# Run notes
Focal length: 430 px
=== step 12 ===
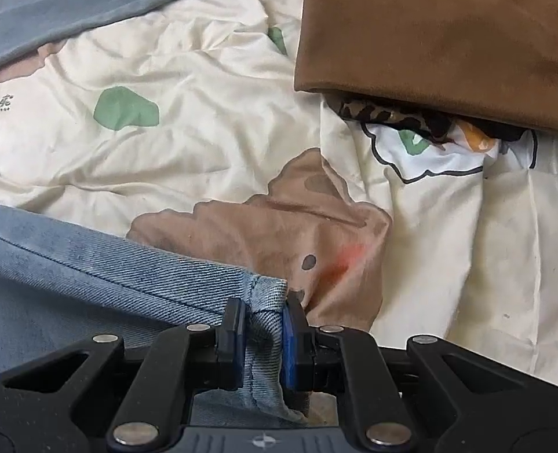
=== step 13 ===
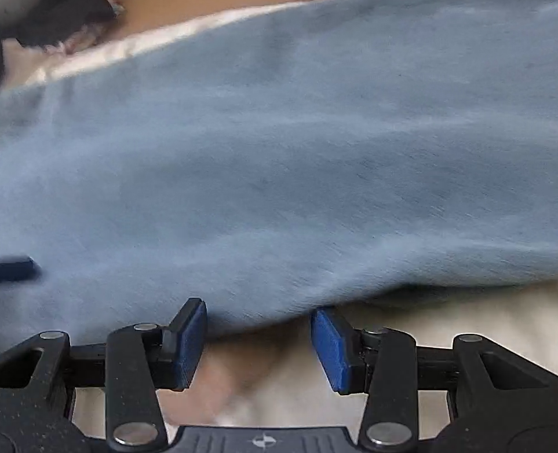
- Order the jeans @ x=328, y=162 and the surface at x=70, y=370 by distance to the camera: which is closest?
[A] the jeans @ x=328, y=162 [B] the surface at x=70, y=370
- B
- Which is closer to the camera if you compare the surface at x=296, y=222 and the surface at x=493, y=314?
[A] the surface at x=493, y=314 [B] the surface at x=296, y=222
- A
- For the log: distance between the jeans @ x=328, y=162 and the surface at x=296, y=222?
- 3.2 cm
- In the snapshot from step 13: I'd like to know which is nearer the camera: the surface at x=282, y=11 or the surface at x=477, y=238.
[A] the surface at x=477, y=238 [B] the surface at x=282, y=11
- A
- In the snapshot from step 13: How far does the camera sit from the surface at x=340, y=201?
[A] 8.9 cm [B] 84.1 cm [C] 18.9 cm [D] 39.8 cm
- C
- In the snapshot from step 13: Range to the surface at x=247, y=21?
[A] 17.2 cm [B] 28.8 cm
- B
